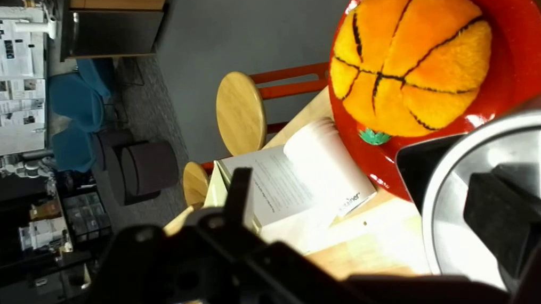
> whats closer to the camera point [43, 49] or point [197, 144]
In this photo, of point [43, 49] and point [197, 144], the one closer to the camera is point [197, 144].
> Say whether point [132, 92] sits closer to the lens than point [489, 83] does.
no
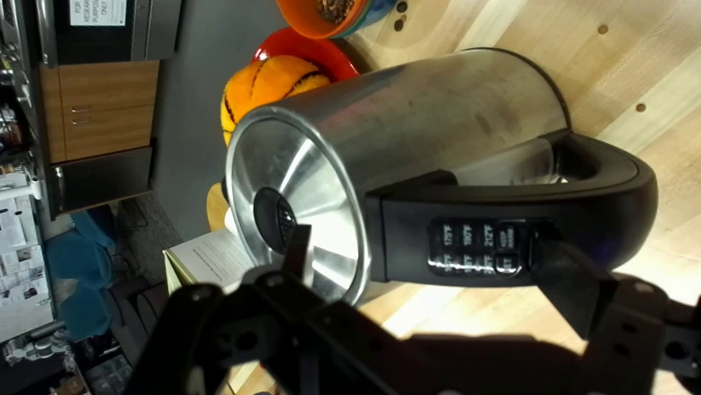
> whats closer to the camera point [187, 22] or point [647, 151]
In this photo, of point [187, 22] and point [647, 151], the one closer to the camera is point [647, 151].
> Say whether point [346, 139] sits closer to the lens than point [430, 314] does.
yes
